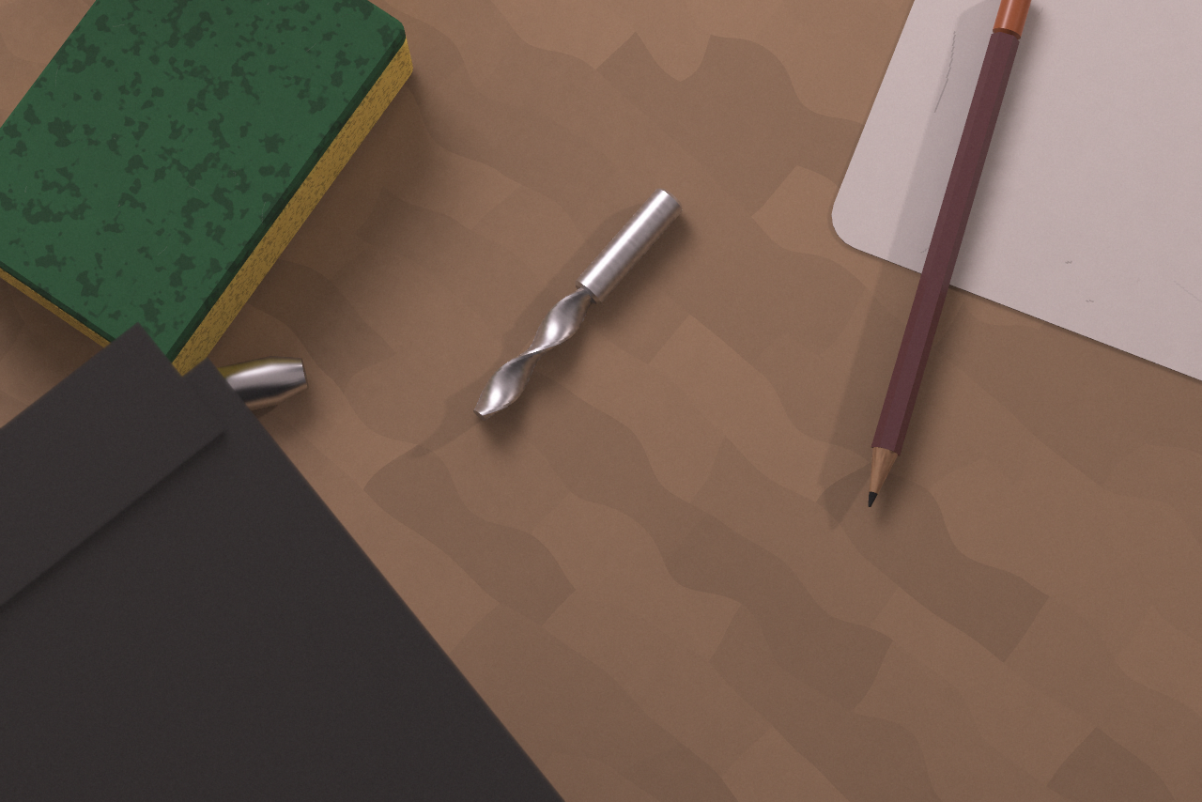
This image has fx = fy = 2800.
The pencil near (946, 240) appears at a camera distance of 669 mm.
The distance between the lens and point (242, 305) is 671 mm.
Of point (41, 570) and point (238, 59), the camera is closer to point (41, 570).
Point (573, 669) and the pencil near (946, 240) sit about 135 mm from each other.
